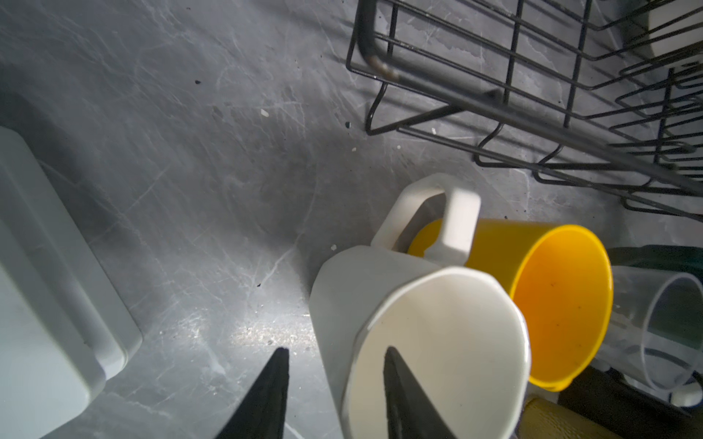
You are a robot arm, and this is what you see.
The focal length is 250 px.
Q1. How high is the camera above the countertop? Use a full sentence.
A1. The lens's height over the countertop is 184mm.

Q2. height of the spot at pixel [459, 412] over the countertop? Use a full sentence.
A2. Measured up from the countertop, the spot at pixel [459, 412] is at 95mm.

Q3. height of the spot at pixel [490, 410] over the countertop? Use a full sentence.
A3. Measured up from the countertop, the spot at pixel [490, 410] is at 105mm.

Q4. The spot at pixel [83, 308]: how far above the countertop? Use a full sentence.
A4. Measured up from the countertop, the spot at pixel [83, 308] is at 27mm.

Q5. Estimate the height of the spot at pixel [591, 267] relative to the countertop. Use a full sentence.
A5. Relative to the countertop, the height of the spot at pixel [591, 267] is 92mm.

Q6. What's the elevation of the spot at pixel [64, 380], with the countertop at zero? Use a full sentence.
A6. Relative to the countertop, the height of the spot at pixel [64, 380] is 52mm.

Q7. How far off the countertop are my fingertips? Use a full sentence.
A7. The fingertips are 97mm off the countertop.

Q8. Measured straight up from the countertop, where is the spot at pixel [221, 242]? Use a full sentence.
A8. Measured up from the countertop, the spot at pixel [221, 242] is at 0mm.

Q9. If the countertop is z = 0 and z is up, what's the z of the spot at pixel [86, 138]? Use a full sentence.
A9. Relative to the countertop, the height of the spot at pixel [86, 138] is 0mm.

